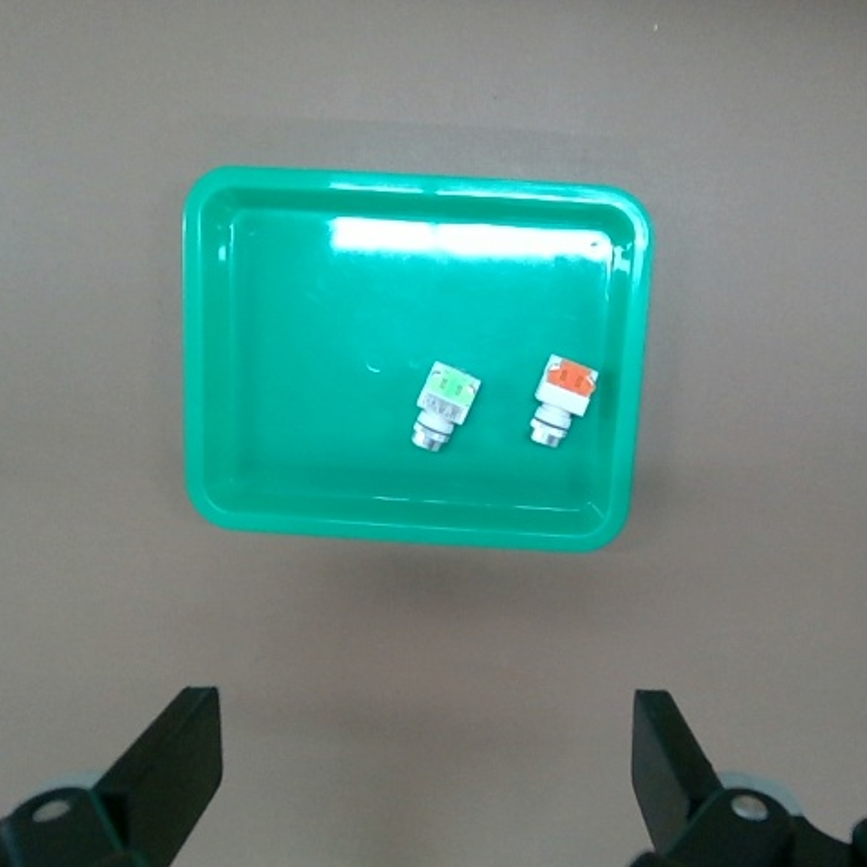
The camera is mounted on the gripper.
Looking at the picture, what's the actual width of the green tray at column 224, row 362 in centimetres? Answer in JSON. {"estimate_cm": 33.0}
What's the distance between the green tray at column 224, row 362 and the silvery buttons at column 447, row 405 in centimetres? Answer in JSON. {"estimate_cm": 17.4}
